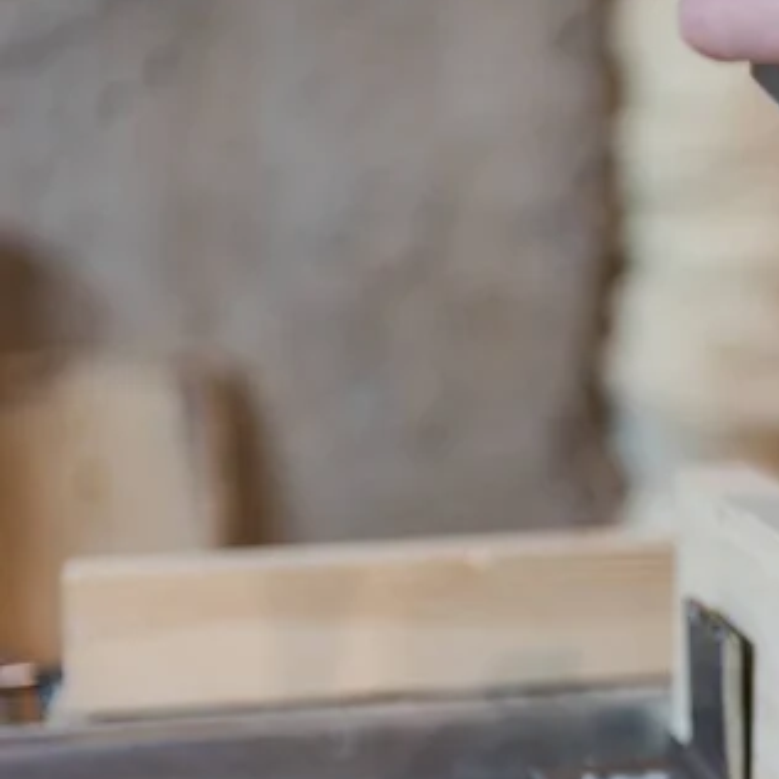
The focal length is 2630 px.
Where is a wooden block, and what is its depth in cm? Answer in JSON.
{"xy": [363, 622], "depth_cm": 105.4}
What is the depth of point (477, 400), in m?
1.390
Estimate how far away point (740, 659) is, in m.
0.867
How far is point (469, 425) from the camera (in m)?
1.393
